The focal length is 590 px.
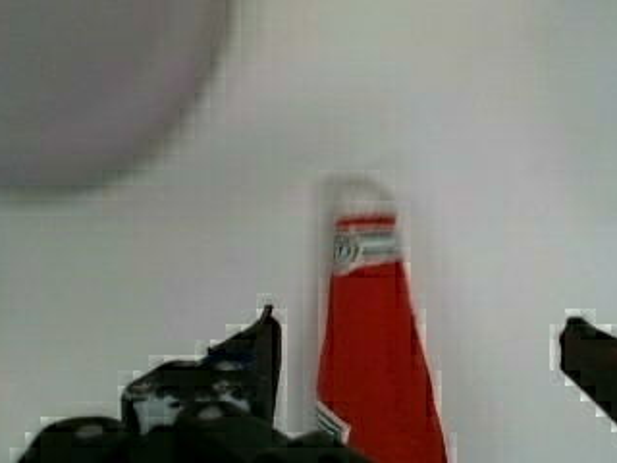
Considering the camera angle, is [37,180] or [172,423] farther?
[37,180]

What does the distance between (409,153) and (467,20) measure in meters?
0.078

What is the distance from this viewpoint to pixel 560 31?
1.049ft

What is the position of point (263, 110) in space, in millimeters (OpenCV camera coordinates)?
(-24, -65, 319)

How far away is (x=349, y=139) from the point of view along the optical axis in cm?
31.9

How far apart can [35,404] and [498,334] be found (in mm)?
253

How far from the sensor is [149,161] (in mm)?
320

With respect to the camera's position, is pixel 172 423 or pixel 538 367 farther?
pixel 538 367

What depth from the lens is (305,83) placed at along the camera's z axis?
1.045 ft

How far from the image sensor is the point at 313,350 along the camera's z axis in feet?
1.045

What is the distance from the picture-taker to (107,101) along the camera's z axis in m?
0.314

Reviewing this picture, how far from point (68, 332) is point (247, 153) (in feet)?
0.449

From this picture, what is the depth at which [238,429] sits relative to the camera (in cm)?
9.5

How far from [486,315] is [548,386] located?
0.051 metres

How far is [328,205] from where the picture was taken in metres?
0.320

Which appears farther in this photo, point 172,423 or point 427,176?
point 427,176

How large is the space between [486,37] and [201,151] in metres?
0.166

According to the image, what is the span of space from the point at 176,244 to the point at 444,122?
15.9 centimetres

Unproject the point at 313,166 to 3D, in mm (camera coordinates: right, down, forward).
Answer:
(3, -35, 319)

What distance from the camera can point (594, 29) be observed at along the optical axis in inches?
12.56

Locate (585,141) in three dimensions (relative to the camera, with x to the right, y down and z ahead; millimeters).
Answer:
(149, -48, 320)
